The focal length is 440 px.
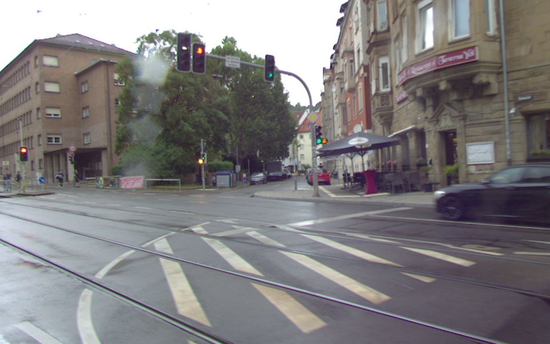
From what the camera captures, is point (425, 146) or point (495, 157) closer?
point (495, 157)

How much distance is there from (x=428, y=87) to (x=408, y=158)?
713 cm

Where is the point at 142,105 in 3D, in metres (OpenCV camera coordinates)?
(-12.72, -6.27, 44.46)

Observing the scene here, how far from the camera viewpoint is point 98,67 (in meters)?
57.2

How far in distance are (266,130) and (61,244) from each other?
199ft

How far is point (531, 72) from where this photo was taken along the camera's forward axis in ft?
45.9

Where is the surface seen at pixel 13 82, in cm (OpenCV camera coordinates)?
(-3933, -1326, 7174)

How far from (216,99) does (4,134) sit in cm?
4722

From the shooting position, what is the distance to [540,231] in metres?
8.83

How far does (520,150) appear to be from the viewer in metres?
14.5

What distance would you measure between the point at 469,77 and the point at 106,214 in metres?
13.8

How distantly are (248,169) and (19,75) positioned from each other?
3715 centimetres

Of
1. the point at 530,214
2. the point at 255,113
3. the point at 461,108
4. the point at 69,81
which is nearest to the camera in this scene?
the point at 530,214

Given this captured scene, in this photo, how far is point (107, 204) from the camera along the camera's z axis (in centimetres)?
2199

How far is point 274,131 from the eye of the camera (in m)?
71.0

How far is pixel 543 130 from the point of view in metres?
14.2

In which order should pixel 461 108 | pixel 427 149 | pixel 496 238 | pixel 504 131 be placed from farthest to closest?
pixel 427 149 → pixel 461 108 → pixel 504 131 → pixel 496 238

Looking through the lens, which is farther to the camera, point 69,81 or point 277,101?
point 277,101

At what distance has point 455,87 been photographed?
15.9 meters

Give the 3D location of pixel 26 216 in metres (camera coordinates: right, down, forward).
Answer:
(-8.83, 1.53, 16.97)

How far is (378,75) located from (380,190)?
8044 millimetres

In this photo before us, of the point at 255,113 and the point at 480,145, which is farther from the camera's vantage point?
the point at 255,113

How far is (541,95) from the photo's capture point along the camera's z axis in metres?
13.8
